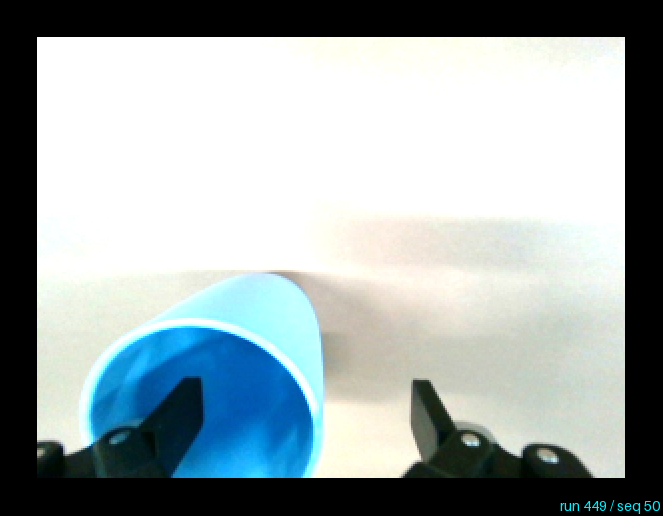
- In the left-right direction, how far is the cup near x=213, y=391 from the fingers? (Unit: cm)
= left 4.9
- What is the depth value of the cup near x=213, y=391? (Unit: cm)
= 17.7
